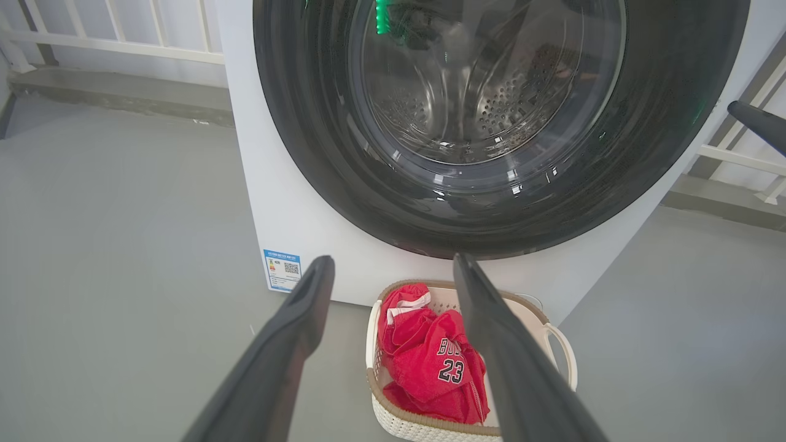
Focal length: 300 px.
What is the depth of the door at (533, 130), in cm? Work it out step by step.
Physical size ≈ 49.6 cm
Edge pixels: (276, 130), (700, 130)
Size in pixels = 700 − 276 = 424 px
Distance from the camera = focal length × physical size / size in pixels = 300 × 49.6 / 424 = 35.1 cm
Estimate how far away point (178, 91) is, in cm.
127.1
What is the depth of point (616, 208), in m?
0.384
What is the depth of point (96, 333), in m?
0.539
